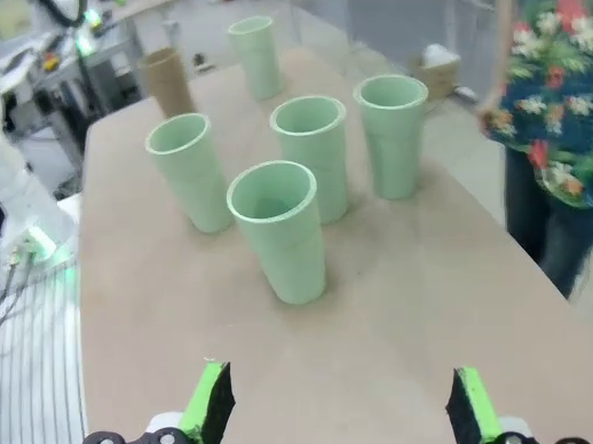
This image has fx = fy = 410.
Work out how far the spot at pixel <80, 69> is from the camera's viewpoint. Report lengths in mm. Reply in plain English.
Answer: The z-distance from the camera to the spot at pixel <80, 69> is 2030 millimeters.
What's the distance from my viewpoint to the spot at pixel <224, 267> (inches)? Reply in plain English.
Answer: Relative to the camera, the spot at pixel <224, 267> sits at a depth of 22.1 inches.
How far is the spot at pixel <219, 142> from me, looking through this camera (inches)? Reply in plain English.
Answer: Looking through the camera, the spot at pixel <219, 142> is about 30.8 inches away.
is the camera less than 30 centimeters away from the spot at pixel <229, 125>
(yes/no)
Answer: no
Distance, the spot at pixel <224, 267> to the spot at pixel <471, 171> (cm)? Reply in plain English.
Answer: From the spot at pixel <224, 267> to the spot at pixel <471, 171> it is 169.1 centimeters.
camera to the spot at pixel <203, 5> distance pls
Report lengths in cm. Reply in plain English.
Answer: The spot at pixel <203, 5> has a depth from the camera of 513.9 centimeters.
